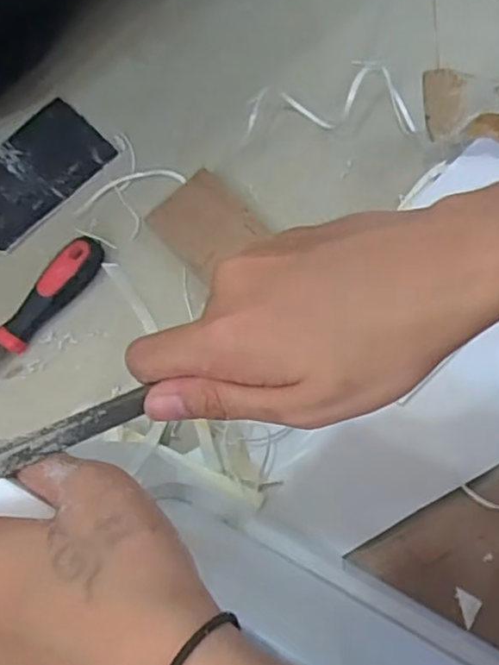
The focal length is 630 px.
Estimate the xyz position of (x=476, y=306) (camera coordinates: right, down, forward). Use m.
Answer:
(0.078, -0.009, 0.211)

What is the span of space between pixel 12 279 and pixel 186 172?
0.166 m

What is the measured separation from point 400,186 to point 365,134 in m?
0.053

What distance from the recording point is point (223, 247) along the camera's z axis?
1.668ft

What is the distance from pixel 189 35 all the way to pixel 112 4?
6.8 cm

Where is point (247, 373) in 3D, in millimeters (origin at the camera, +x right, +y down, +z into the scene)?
(0, 15, 222)

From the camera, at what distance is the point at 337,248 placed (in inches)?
8.87

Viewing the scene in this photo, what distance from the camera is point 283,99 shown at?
0.556 metres

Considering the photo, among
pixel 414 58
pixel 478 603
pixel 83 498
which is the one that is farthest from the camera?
pixel 414 58

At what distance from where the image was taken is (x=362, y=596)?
1.277 ft

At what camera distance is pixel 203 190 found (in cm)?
53.3

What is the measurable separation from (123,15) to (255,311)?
1.518 ft

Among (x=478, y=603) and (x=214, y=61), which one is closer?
(x=478, y=603)

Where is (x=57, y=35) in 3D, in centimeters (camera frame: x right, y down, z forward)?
(-15.9, -24.6, 58.1)

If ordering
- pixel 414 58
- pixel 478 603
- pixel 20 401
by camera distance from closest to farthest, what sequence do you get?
pixel 478 603, pixel 20 401, pixel 414 58

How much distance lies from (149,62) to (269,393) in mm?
448

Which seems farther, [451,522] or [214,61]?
[214,61]

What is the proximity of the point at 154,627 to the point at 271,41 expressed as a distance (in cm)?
53.6

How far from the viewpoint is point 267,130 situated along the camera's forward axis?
55.1cm

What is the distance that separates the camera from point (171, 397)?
23.4 centimetres

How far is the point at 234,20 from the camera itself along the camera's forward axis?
59.3cm

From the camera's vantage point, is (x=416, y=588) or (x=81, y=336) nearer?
(x=416, y=588)

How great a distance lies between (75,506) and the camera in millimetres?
201
